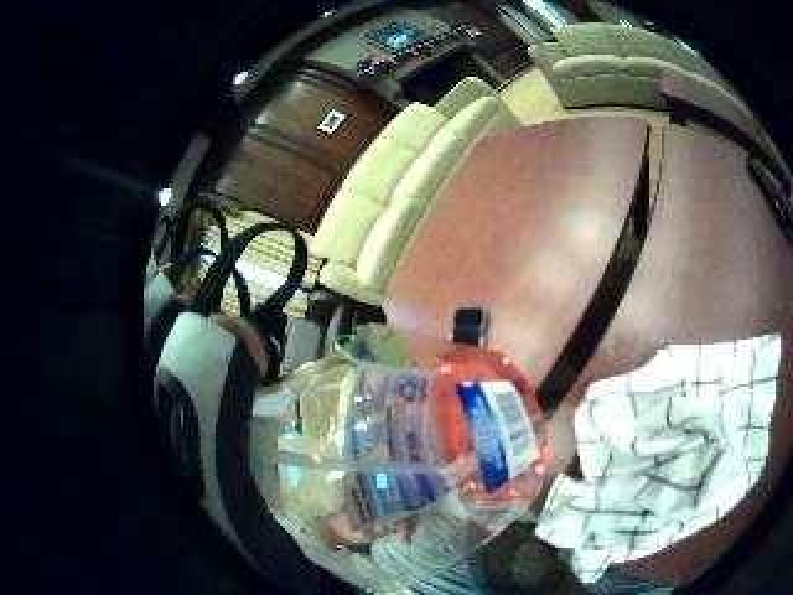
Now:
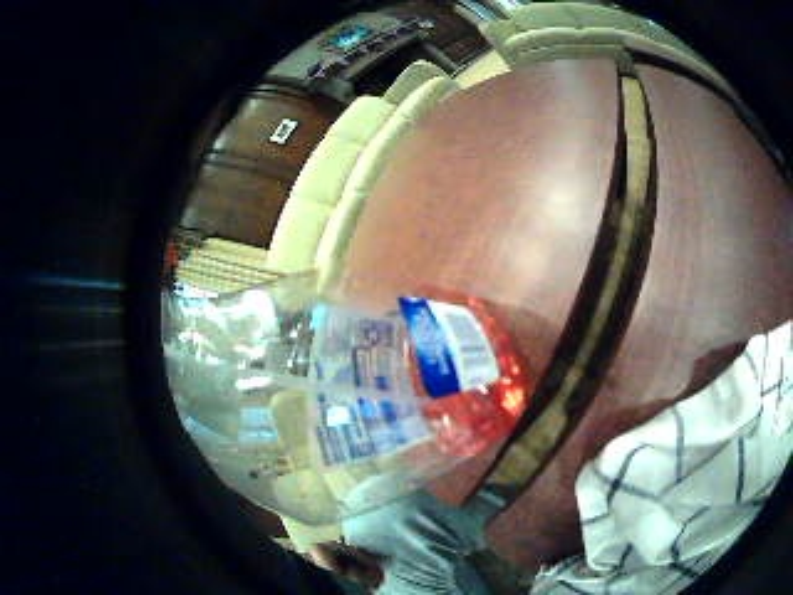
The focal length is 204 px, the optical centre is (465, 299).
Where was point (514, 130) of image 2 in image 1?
[562, 193]
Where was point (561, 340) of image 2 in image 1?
[572, 336]
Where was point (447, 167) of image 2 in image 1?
[509, 209]
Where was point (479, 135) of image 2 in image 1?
[536, 188]
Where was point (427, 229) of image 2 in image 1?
[494, 256]
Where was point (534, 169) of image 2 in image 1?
[571, 233]
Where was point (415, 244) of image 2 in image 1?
[482, 265]
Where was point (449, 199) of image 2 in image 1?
[512, 238]
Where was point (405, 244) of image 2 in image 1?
[473, 262]
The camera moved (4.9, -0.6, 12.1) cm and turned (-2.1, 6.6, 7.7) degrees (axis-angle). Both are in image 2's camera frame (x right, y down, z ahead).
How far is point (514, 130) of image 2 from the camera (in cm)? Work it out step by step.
In image 1: (562, 193)
Lens distortion: too large to triangulate
Depth by eye: about 18.9 cm
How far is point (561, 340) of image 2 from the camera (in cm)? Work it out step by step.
In image 1: (572, 336)
Lens distortion: too large to triangulate
Depth by eye: about 12.0 cm
